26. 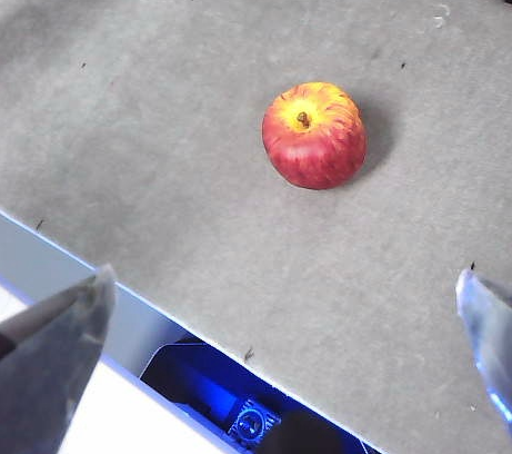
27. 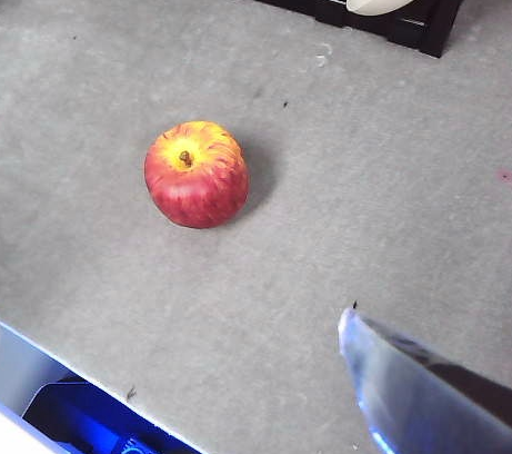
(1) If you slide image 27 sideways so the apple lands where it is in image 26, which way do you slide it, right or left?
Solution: right
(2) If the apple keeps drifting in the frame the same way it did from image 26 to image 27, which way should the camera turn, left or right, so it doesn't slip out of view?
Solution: left
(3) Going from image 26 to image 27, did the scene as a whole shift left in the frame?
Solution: yes
